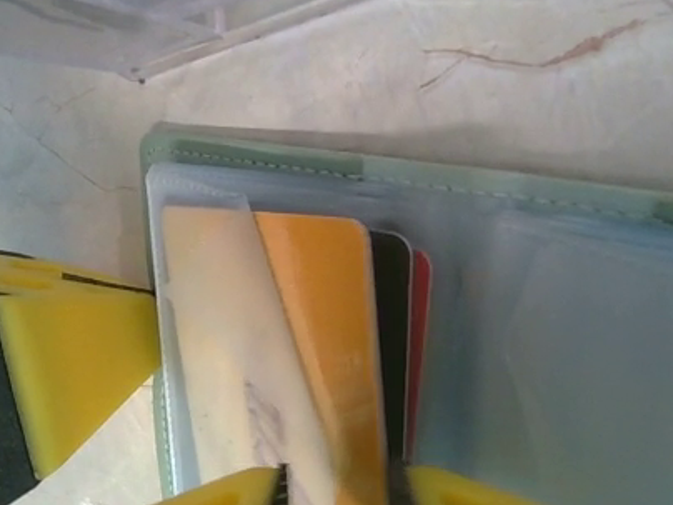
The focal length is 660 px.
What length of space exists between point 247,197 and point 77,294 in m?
0.039

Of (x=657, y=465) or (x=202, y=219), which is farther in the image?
(x=202, y=219)

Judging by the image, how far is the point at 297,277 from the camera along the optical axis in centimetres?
10.0

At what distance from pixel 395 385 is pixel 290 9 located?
65mm

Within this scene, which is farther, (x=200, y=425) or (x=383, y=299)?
(x=200, y=425)

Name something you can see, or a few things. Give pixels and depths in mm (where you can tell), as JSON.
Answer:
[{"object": "clear rack", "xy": [237, 35]}, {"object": "red card", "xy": [422, 337], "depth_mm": 98}, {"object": "black card", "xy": [390, 319], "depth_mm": 97}, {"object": "orange card", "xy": [325, 337], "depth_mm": 99}]

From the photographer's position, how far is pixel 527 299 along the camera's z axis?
0.294ft

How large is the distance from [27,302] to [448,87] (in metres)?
0.080

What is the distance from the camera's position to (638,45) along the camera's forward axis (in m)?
0.080

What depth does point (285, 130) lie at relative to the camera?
4.61 inches

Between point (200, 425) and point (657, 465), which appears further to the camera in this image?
point (200, 425)

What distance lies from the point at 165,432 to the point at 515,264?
9.9 cm

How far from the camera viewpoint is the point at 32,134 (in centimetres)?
17.0

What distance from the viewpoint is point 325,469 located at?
0.105 meters

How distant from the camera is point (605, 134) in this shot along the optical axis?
8.5 cm

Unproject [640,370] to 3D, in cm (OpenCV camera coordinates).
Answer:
(3.8, 1.5, 8.1)

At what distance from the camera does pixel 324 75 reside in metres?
0.109

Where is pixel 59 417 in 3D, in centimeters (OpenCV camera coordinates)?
(-5.1, 3.0, 12.0)
